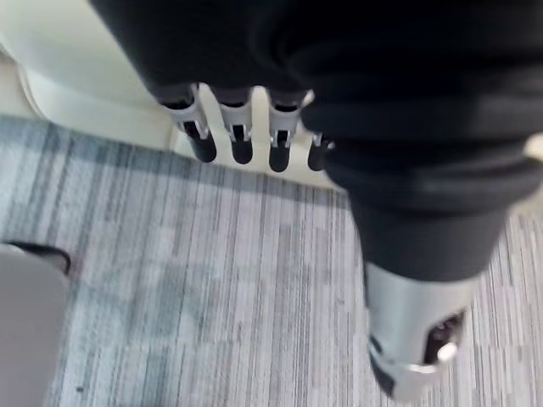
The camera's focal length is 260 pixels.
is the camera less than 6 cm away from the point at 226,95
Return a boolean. False
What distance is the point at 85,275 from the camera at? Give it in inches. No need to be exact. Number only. 19
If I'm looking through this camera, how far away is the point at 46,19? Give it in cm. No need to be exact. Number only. 23
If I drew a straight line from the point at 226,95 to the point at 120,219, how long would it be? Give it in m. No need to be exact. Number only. 0.50
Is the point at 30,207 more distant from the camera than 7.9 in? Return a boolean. True
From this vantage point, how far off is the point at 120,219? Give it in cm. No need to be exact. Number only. 53
